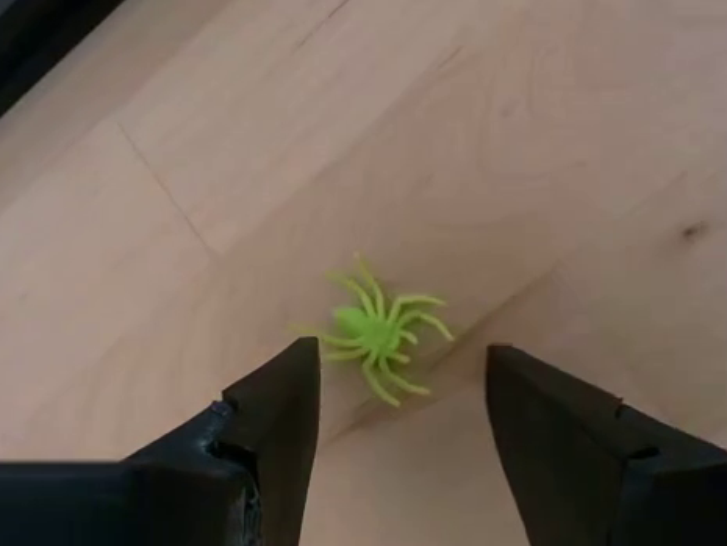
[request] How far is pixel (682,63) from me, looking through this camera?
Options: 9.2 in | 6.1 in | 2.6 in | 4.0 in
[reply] 4.0 in
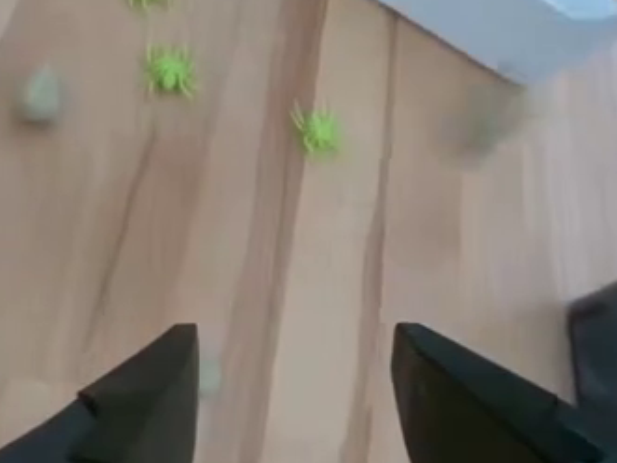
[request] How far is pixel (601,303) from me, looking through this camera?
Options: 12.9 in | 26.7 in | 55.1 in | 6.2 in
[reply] 12.9 in
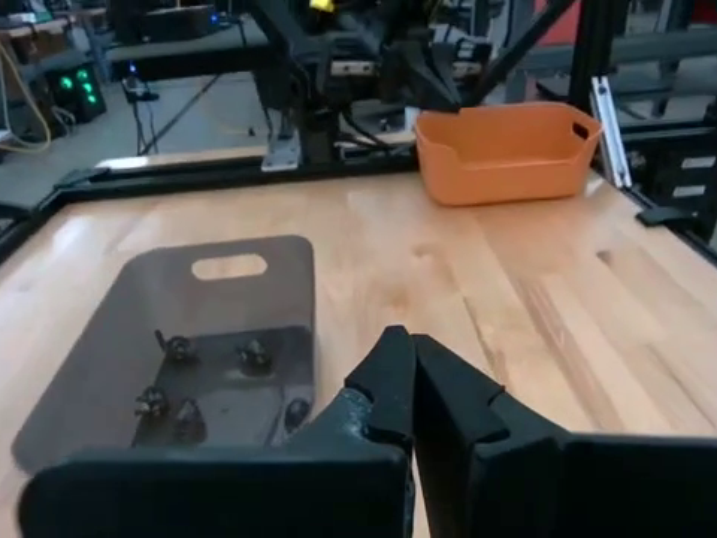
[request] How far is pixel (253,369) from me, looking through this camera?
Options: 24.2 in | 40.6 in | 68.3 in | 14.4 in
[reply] 14.4 in
